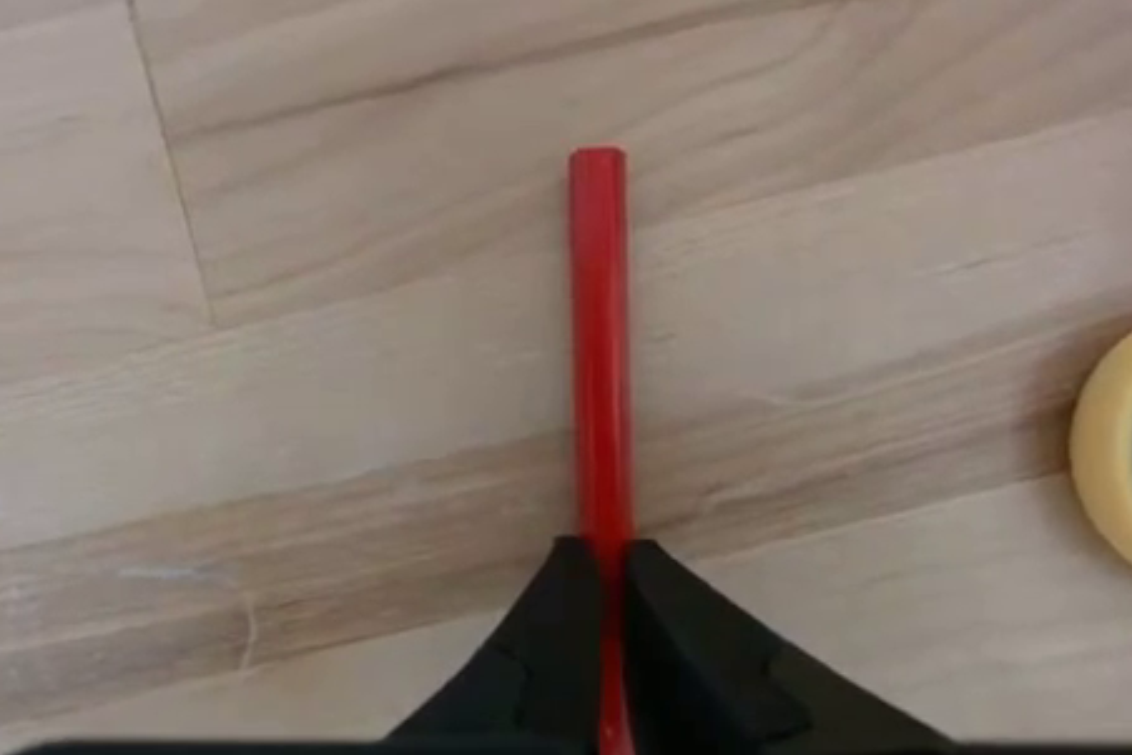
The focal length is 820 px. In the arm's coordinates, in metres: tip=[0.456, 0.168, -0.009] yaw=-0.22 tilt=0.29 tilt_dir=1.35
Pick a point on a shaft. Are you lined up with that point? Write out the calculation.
Shaft: pixel (598, 545)
Where the gripper would land: (603, 571)
Gap right in the picture ≈ -0.001 m
Gap up in the picture ≈ 0.004 m
Picture right, in the arm's axes = (cos(yaw), sin(yaw)) = (cos(-0.22), sin(-0.22)) = (0.976, -0.218)
Picture up, in the arm's axes = (-sin(yaw), cos(yaw)) = (0.218, 0.976)
Move = gap right × picture right + gap up × picture up = -0.001 × (0.976, -0.218) + 0.004 × (0.218, 0.976) = (0.000, 0.004) m
Target = tip + move = (0.456, 0.168) + (0.000, 0.004) = (0.456, 0.172) m
Distance to move = √(0.000² + 0.004²) = 0.004 m
Lined up (within 0.02 m)? 0.004 < 0.02, so yes
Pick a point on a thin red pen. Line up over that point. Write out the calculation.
Thin red pen: pixel (598, 354)
Where the gripper would land: (603, 571)
Gap right in the picture ≈ -0.001 m
Gap up in the picture ≈ 0.028 m
Picture right, in the arm's axes = (cos(yaw), sin(yaw)) = (cos(-0.22), sin(-0.22)) = (0.976, -0.218)
Picture up, in the arm's axes = (-sin(yaw), cos(yaw)) = (0.218, 0.976)
Move = gap right × picture right + gap up × picture up = -0.001 × (0.976, -0.218) + 0.028 × (0.218, 0.976) = (0.005, 0.028) m
Target = tip + move = (0.456, 0.168) + (0.005, 0.028) = (0.461, 0.196) m
Distance to move = √(0.005² + 0.028²) = 0.028 m
Lined up before moving (within 0.02 m)? 0.028 ≥ 0.02, so no
